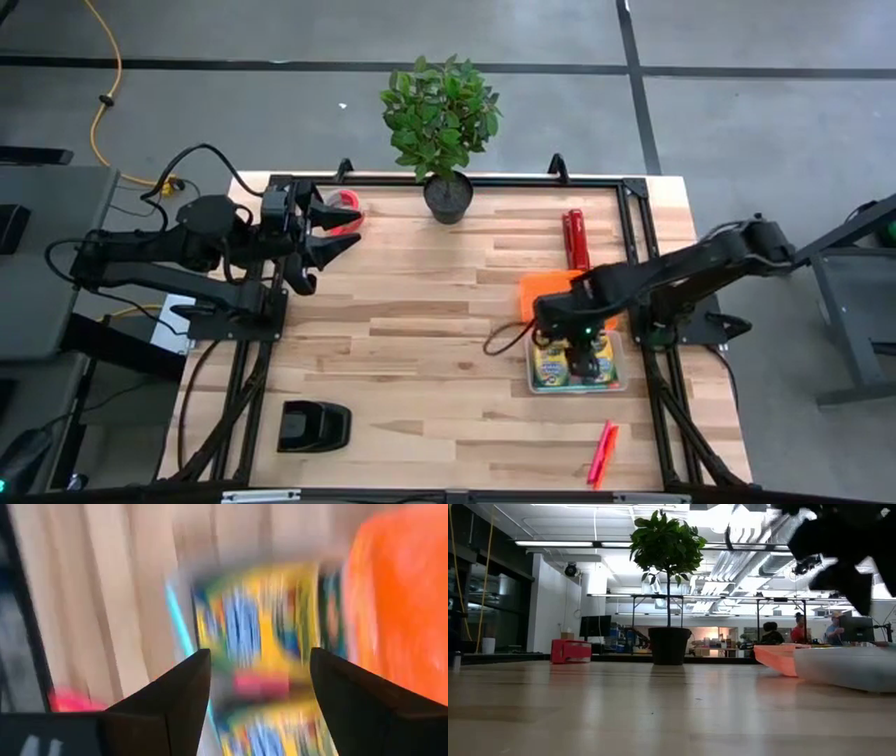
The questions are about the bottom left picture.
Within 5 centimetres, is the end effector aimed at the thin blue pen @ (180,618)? No
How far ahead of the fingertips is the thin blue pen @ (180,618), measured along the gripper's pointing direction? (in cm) 12.5 centimetres
